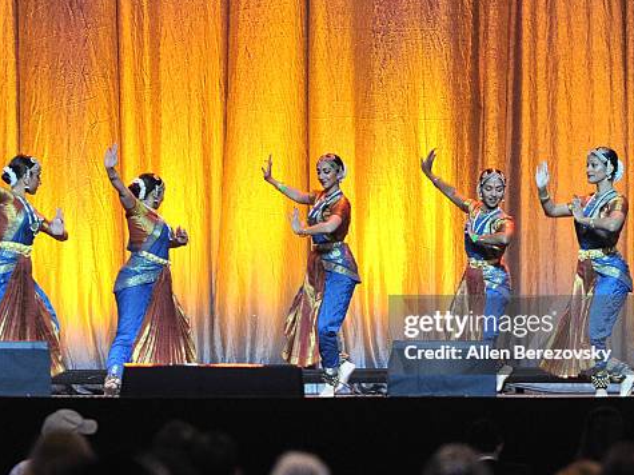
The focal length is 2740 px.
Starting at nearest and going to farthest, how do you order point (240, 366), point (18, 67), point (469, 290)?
point (240, 366)
point (469, 290)
point (18, 67)

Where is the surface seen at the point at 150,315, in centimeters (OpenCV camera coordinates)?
(-94, 44, 1537)

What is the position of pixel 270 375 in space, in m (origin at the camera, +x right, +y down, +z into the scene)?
(-0.21, 0.62, 12.19)

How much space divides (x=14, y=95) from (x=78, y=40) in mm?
564

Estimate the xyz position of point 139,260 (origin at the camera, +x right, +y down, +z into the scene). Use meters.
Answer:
(-1.00, 0.13, 15.38)

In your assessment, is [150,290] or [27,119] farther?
[27,119]

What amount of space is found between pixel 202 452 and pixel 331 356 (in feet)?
28.4

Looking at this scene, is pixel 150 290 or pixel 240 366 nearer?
pixel 240 366

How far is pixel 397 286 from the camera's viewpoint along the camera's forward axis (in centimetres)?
1841

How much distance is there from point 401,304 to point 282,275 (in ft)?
15.6

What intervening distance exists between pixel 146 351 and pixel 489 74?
3866mm

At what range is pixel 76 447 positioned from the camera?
6644mm

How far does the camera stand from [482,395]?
40.3ft

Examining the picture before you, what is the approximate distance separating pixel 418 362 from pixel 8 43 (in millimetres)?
6178

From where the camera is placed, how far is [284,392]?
12.1m

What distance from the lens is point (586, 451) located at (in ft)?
29.2

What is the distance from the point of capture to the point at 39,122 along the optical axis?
59.6ft

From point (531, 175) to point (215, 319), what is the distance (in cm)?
232

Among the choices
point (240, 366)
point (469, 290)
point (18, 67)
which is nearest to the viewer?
point (240, 366)

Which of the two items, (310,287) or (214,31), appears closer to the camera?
(310,287)

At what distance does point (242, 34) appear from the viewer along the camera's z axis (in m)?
18.2

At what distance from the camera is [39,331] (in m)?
15.1

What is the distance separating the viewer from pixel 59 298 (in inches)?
717
